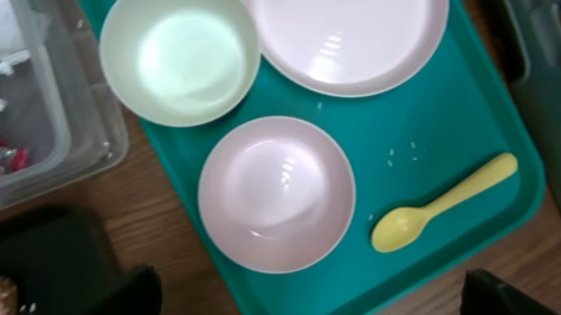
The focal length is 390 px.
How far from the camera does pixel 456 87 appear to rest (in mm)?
349

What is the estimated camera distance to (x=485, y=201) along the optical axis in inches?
13.74

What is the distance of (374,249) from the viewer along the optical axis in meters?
0.344

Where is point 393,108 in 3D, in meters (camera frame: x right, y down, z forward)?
(0.105, -0.045, 0.347)

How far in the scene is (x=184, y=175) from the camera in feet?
1.107

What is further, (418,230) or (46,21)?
(418,230)

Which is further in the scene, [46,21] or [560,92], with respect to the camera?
[560,92]

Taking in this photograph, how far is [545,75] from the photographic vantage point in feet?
1.021

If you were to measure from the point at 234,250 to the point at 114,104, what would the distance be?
159 mm

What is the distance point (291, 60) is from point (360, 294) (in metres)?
0.217

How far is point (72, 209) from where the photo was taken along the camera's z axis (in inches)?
13.34

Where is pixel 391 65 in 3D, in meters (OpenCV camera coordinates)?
(0.102, -0.084, 0.343)

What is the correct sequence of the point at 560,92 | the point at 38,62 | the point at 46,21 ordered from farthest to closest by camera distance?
the point at 560,92
the point at 46,21
the point at 38,62

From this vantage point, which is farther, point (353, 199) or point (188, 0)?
point (188, 0)

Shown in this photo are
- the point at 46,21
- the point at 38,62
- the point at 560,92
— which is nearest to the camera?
the point at 38,62

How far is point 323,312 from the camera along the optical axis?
34.2 centimetres

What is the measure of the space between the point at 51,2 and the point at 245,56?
6.01 inches

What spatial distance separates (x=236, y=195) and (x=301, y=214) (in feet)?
0.192

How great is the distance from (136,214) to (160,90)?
0.108m

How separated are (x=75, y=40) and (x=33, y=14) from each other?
9.0 centimetres

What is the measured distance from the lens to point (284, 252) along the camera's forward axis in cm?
31.4

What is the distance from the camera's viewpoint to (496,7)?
1.161 ft

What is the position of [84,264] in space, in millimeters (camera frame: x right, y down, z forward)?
(-163, 90, 338)
